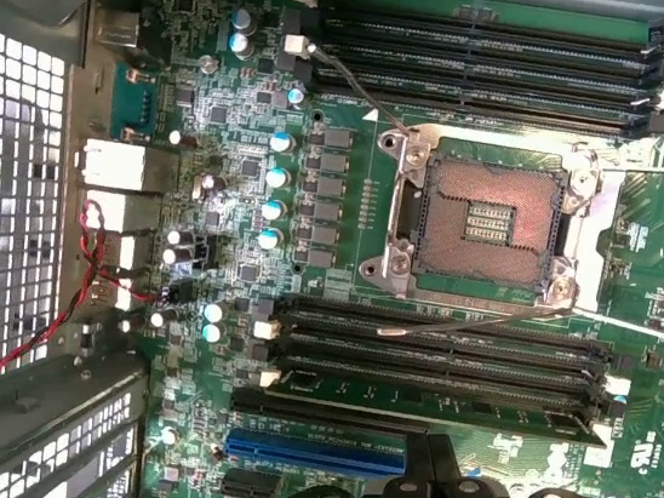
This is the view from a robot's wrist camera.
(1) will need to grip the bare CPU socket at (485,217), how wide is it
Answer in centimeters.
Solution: 5.9
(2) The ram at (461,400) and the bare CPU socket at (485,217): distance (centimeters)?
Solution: 8.1
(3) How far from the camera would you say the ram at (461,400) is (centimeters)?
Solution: 20.9
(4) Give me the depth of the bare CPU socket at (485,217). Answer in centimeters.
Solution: 20.8
